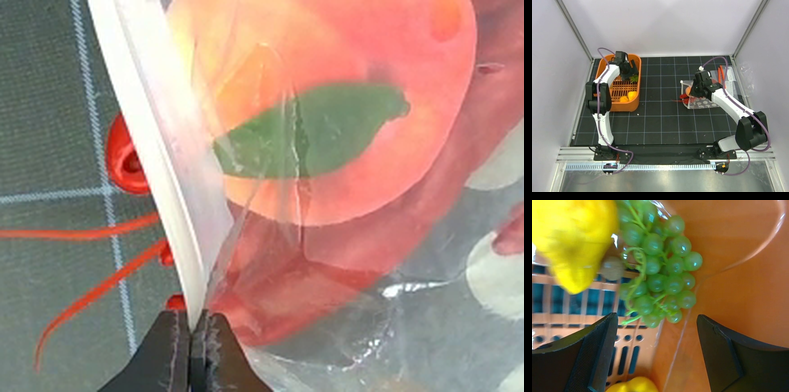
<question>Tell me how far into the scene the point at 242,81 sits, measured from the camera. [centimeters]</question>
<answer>21.6</answer>
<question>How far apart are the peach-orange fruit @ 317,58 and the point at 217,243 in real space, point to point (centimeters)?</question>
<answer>8.6</answer>
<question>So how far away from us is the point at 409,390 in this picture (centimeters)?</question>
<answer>25.1</answer>
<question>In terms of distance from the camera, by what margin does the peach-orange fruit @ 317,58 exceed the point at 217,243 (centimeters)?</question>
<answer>6.4</answer>
